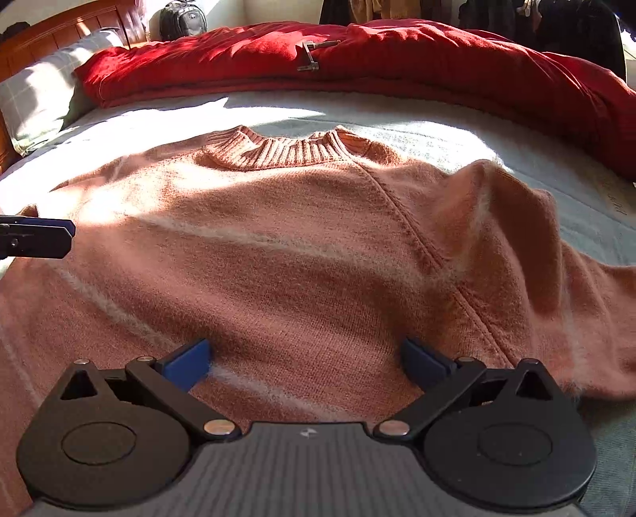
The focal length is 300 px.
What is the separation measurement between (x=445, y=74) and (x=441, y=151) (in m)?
0.24

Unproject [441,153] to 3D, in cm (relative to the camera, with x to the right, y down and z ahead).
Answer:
(14.1, -12.8, 27.5)

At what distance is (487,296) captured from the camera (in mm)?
142

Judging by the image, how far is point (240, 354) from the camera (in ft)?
0.46

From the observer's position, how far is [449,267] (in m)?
0.16

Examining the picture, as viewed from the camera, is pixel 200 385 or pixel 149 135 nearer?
pixel 200 385

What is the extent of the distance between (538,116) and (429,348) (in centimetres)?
51.2

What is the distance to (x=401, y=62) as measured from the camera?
392 millimetres

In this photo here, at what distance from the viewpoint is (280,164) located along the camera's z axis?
259 millimetres

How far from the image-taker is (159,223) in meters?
0.22

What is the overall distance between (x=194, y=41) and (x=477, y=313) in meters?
1.15

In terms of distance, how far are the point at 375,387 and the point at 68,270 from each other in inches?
9.91

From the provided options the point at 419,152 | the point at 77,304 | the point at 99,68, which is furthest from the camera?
the point at 99,68

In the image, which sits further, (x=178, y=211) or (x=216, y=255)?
(x=178, y=211)

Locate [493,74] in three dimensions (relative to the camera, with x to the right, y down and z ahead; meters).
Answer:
(0.301, -0.325, 0.331)

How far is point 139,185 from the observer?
0.28 meters

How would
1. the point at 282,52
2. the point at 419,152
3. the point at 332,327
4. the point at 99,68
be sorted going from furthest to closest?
the point at 99,68
the point at 282,52
the point at 419,152
the point at 332,327

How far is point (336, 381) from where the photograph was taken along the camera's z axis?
0.420 ft

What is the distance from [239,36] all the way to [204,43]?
97mm

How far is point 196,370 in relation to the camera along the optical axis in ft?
0.38

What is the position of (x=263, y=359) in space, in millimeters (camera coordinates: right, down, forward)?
(-22, 41, 137)

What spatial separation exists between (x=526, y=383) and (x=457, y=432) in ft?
0.12

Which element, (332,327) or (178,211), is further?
(178,211)
